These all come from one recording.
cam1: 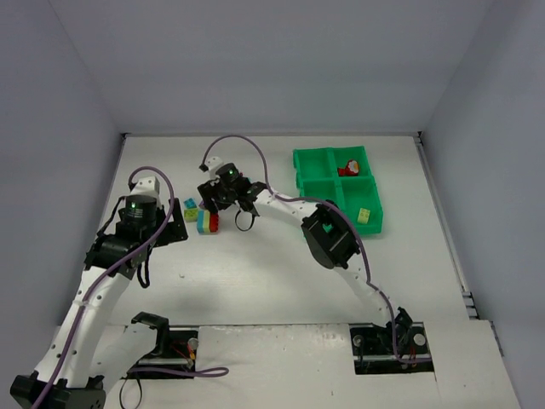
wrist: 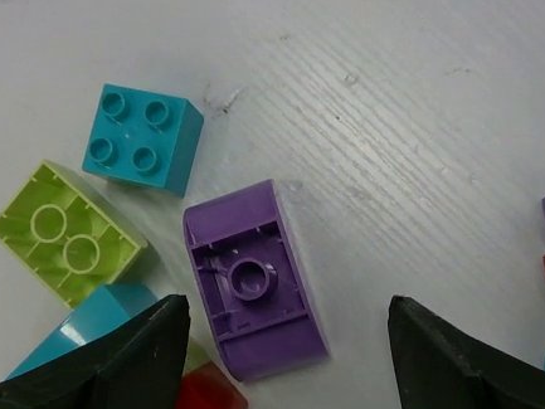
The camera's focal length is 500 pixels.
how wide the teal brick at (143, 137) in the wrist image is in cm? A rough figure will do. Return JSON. {"answer_cm": 4}
